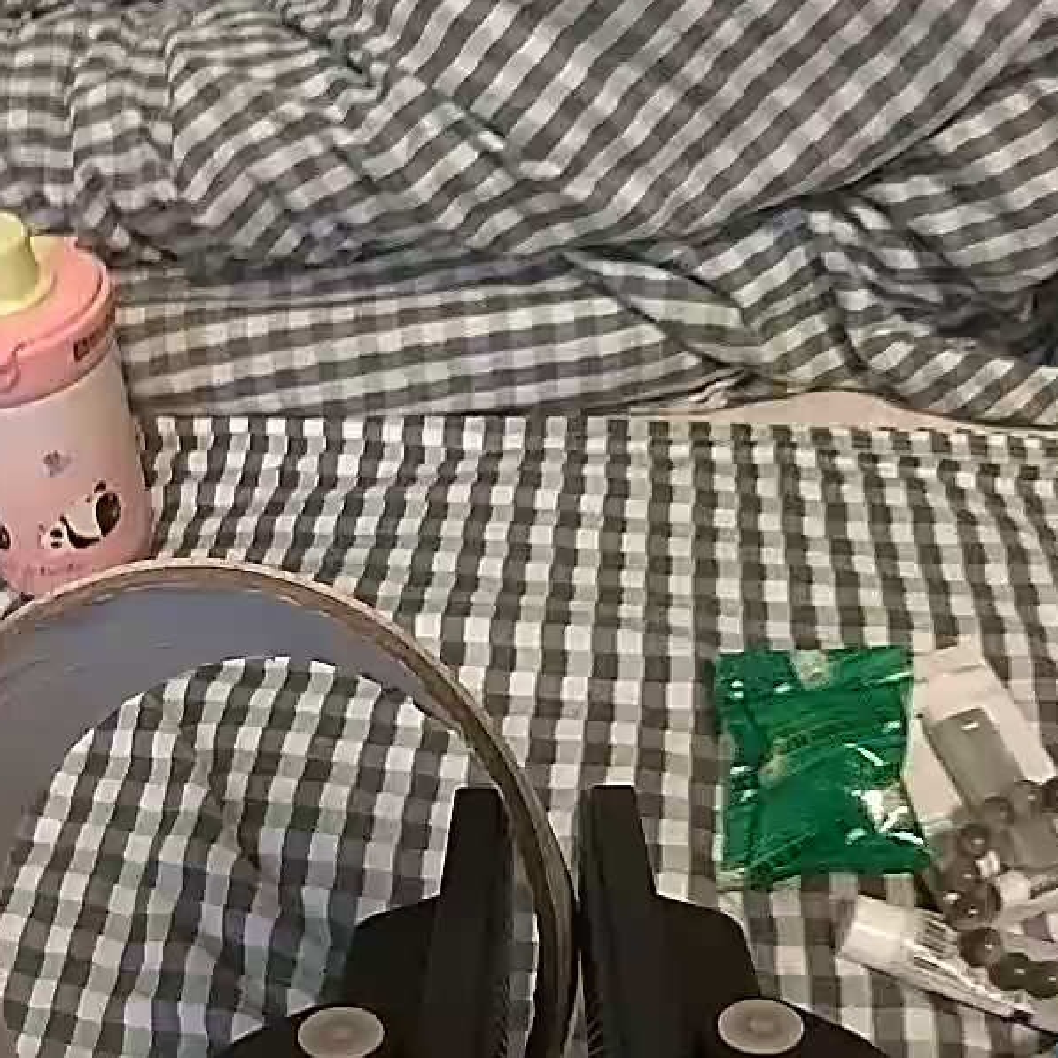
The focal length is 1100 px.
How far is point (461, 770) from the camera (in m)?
0.374
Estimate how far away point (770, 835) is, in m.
0.339
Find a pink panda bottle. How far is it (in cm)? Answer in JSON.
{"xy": [36, 431], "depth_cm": 39.5}
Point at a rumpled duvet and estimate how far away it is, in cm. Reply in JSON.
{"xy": [575, 128], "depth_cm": 43.2}
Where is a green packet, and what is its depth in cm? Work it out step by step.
Position in the image: (814, 768)
Edges: (724, 771), (905, 765)
Apparent span = sqrt((905 - 724)**2 + (771 - 765)**2) = 181 px
Actual span ~ 6.1 cm
Distance = focal length * actual span / apparent span = 1100 * 6.1 / 181 = 37.1 cm
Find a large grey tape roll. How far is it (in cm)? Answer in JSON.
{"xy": [204, 853], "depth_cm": 34.2}
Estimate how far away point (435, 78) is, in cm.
42.6
